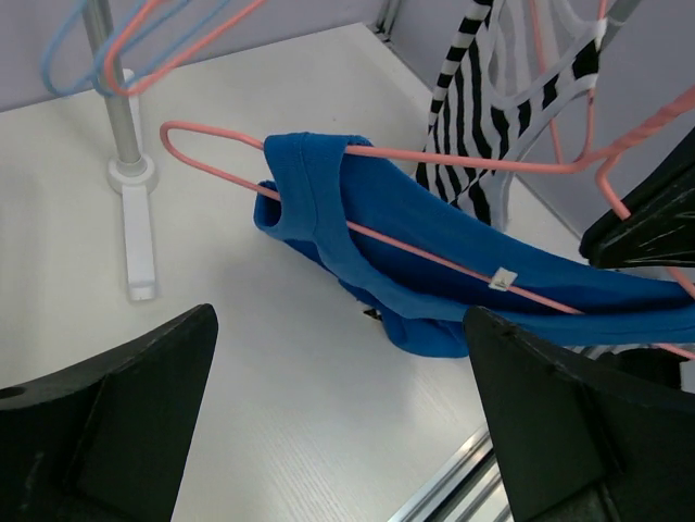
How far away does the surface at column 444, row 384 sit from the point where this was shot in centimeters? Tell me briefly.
Roughly 53.5 cm from the viewpoint.
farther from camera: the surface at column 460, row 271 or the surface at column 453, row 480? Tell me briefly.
the surface at column 453, row 480
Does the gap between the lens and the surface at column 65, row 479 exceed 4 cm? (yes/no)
Yes.
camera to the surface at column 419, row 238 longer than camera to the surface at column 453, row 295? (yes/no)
No.
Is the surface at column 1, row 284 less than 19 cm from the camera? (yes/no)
No.
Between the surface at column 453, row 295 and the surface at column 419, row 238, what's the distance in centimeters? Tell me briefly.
Around 6.6 cm.
